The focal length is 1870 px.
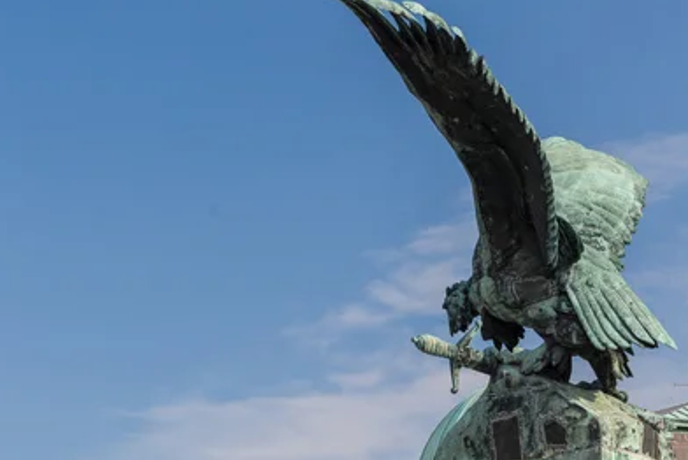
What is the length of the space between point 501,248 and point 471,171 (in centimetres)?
99

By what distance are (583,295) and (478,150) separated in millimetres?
1905

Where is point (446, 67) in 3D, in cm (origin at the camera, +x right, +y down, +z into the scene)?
(102, -162, 1877)

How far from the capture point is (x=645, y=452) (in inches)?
786

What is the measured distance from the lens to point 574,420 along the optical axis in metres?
19.7

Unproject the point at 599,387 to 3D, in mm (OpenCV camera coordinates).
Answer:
(2762, 1699, 20293)

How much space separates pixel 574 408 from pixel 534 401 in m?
0.52

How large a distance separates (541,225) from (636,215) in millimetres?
1866

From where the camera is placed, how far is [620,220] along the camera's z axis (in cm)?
2094

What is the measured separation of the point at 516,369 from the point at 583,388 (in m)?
0.79

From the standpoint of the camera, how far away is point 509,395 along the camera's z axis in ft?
66.9

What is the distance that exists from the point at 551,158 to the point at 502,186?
1585 mm

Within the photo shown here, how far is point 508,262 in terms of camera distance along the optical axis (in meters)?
20.6

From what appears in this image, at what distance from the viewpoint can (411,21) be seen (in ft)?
60.1

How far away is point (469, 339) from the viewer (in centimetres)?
2111

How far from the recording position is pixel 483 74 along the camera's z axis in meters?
18.7

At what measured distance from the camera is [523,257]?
807 inches

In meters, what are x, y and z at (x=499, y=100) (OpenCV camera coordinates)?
(1.57, -1.30, 19.01)
